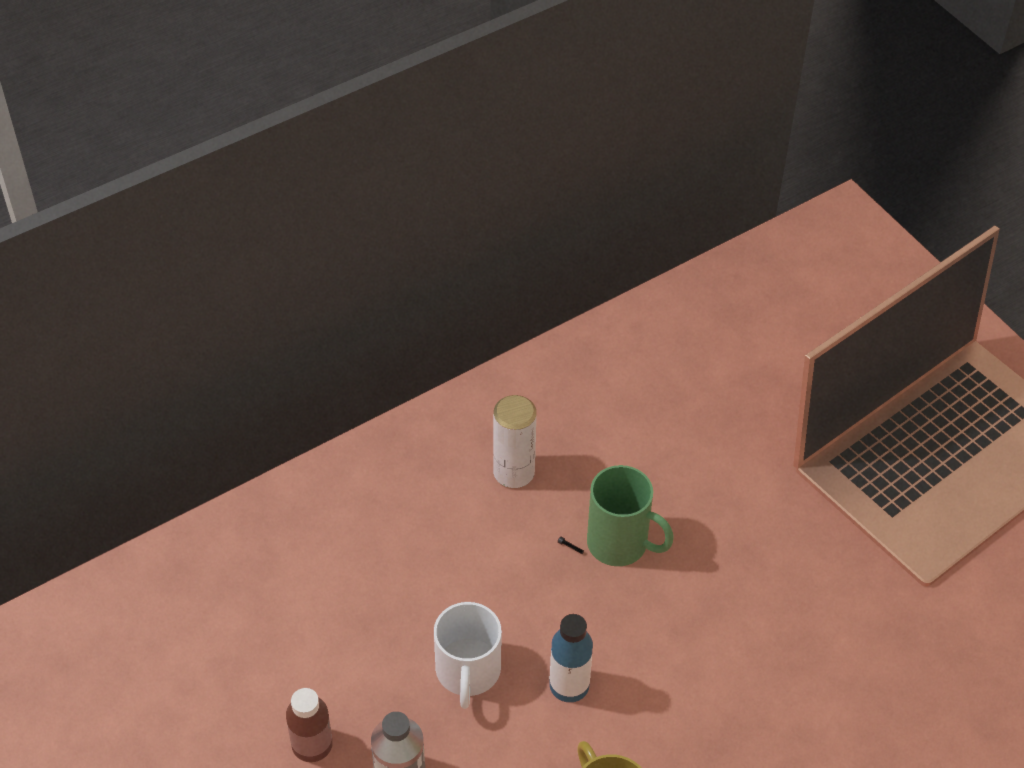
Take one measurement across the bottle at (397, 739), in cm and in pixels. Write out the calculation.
Physical size ~ 5.7 cm
Edge pixels: (371, 739), (423, 739)
Size in pixels = 423 - 371 = 52 px
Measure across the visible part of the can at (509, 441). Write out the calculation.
Physical size ~ 5.2 cm
Edge pixels: (493, 441), (535, 441)
Size in pixels = 535 - 493 = 42 px
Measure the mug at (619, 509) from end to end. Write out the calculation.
Physical size ~ 12.2 cm
Edge pixels: (605, 469), (637, 559)
Size in pixels = sqrt((637 - 605)**2 + (559 - 469)**2) = 96 px
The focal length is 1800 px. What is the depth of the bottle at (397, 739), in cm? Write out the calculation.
Depth = focal length * physical size / size in pixels = 1800 * 5.7 / 52 = 197.3 cm
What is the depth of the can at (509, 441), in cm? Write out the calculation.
Depth = focal length * physical size / size in pixels = 1800 * 5.2 / 42 = 222.9 cm
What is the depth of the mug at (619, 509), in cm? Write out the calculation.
Depth = focal length * physical size / size in pixels = 1800 * 12.2 / 96 = 228.8 cm
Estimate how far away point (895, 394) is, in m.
2.377
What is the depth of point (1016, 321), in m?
3.343
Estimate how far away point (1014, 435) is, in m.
2.349
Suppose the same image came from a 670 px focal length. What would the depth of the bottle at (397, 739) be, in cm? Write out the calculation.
Depth = focal length * physical size / size in pixels = 670 * 5.7 / 52 = 73.4 cm
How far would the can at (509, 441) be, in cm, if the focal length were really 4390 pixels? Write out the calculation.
Depth = focal length * physical size / size in pixels = 4390 * 5.2 / 42 = 543.5 cm
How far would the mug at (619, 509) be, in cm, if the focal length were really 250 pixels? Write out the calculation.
Depth = focal length * physical size / size in pixels = 250 * 12.2 / 96 = 31.8 cm
